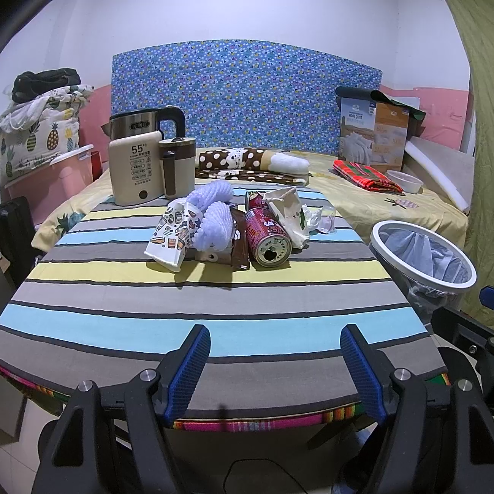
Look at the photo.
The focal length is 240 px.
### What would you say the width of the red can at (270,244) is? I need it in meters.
0.048 m

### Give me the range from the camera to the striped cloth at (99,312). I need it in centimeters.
20.1 cm

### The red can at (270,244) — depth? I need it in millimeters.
288 mm

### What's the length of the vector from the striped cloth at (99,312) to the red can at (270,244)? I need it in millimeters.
222 mm

